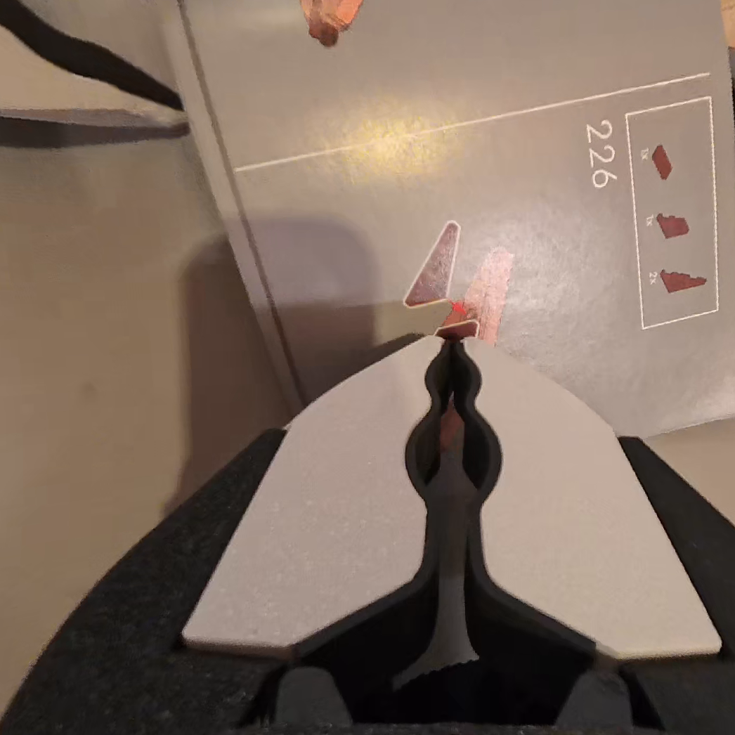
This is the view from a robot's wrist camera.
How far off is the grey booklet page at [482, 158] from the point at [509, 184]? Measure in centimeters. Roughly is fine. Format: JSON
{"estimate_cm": 1}

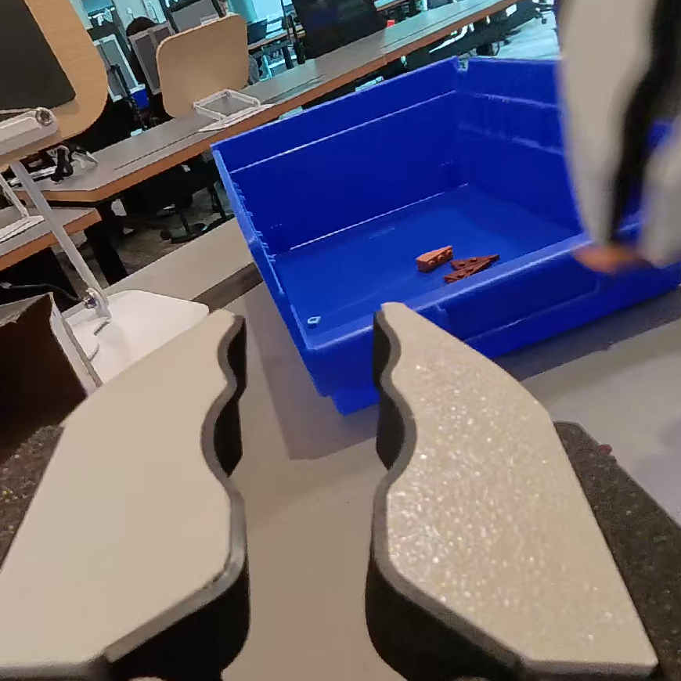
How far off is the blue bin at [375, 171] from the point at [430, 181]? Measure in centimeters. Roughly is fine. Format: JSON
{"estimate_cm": 5}

